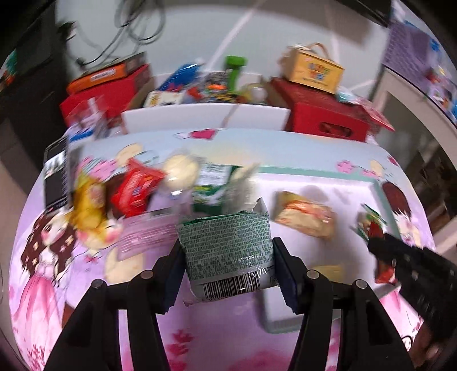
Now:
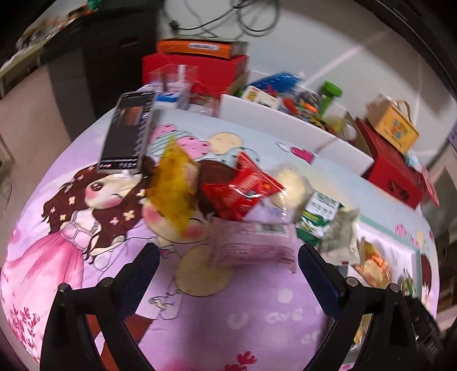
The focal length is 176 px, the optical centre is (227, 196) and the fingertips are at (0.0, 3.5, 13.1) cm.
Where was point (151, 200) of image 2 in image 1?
[76, 224]
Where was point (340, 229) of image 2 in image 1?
[237, 190]
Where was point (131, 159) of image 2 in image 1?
[62, 198]
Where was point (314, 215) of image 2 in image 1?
[204, 186]
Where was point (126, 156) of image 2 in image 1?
[59, 197]
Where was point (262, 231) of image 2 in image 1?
[150, 217]
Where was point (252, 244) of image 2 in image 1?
[141, 231]
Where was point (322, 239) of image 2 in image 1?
[220, 206]
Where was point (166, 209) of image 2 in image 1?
[84, 226]
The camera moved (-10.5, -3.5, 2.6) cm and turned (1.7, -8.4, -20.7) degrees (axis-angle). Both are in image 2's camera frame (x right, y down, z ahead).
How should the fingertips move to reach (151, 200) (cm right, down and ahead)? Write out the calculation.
Same point in image 1: (76, 224)
Lens distortion: too large to triangulate
Depth ≈ 17.2 cm
Right of the camera ≈ -8.0 cm
Down from the camera ≈ 0.5 cm
Offset = (right, down, depth) - fingertips = (-8.0, 0.5, 17.2) - (0.0, 3.5, 13.1) = (-8.0, -3.0, 4.1) cm
Is that point where the fingertips would close? no
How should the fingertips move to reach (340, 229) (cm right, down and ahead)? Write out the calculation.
Same point in image 1: (237, 190)
Lens distortion: too large to triangulate
Depth ≈ 19.9 cm
Right of the camera ≈ 15.2 cm
Down from the camera ≈ 4.5 cm
Offset = (right, down, depth) - fingertips = (15.2, 4.5, 19.9) - (0.0, 3.5, 13.1) = (15.2, 1.0, 6.8) cm
Is that point where the fingertips would close? no
